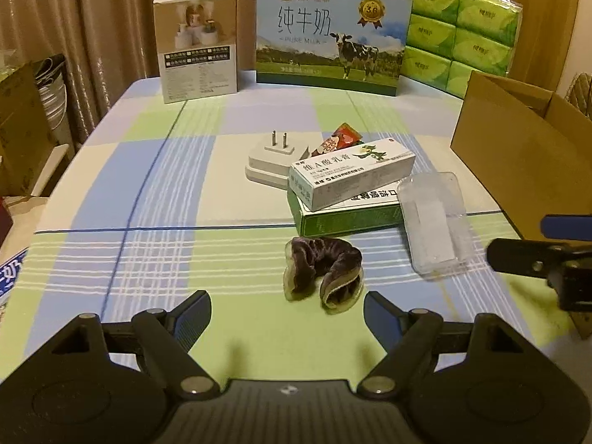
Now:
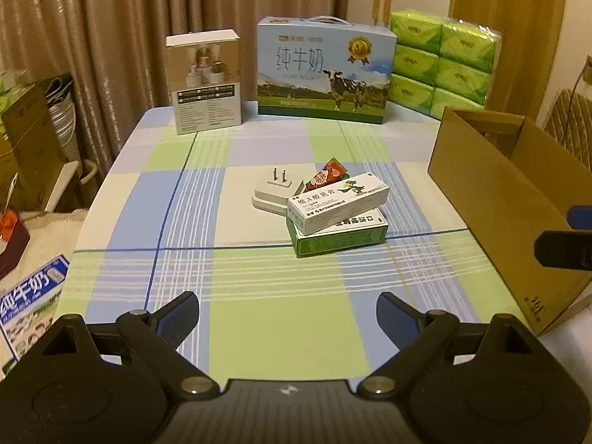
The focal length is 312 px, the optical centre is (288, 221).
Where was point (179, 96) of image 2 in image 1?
[166, 59]
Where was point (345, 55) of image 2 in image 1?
[355, 17]
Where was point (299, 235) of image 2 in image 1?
[304, 211]
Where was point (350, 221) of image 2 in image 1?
[368, 195]
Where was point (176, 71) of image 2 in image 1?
[164, 31]
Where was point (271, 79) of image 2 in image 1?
[272, 43]
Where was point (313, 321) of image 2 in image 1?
[322, 326]
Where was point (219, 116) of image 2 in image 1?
[211, 82]
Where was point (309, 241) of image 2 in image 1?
[317, 219]
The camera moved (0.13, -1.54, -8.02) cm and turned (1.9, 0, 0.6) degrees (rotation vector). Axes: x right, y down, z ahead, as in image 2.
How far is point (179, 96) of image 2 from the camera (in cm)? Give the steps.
Same point in image 1: (166, 59)
Lens distortion: too large to triangulate
Depth ~ 51.4 cm
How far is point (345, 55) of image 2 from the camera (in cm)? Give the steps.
Same point in image 1: (355, 17)
Lens distortion: too large to triangulate
Depth ~ 53.6 cm
